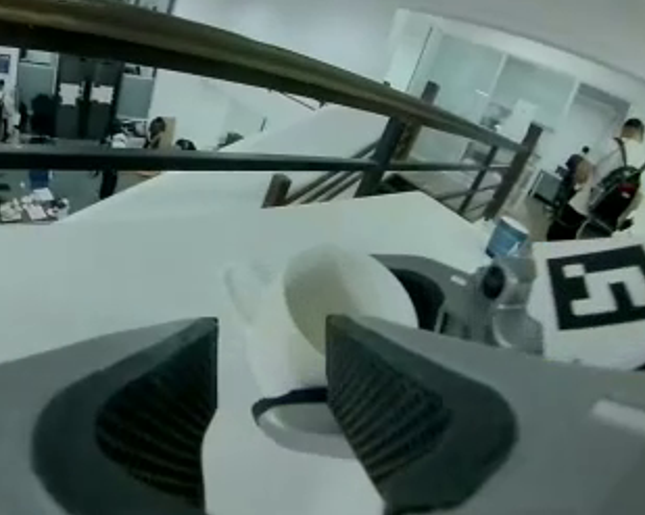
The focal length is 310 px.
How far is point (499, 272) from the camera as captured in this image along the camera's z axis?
0.161 meters

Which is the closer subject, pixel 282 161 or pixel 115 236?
pixel 115 236

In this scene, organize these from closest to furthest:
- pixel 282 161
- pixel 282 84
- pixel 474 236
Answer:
pixel 282 84, pixel 282 161, pixel 474 236

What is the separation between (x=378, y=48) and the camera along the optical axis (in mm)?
4397

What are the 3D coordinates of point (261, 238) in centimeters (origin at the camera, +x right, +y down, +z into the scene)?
(-9.1, -2.7, 47.7)

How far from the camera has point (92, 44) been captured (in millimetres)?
275

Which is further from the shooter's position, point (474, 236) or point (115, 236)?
point (474, 236)

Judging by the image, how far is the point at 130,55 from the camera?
0.318 m

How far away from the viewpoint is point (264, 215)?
0.526 metres

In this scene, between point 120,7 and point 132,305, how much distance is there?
1.217 ft

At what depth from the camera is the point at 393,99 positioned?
77.0cm

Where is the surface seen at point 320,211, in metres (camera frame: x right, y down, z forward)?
(-0.003, -0.090, 0.625)

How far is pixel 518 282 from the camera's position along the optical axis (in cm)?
15.1

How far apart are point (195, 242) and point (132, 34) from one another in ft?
0.977

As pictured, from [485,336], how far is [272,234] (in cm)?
38.4

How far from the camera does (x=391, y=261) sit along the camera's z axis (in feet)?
0.713

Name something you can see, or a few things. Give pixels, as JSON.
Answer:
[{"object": "cup", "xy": [341, 292]}]

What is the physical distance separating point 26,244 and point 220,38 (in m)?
0.391
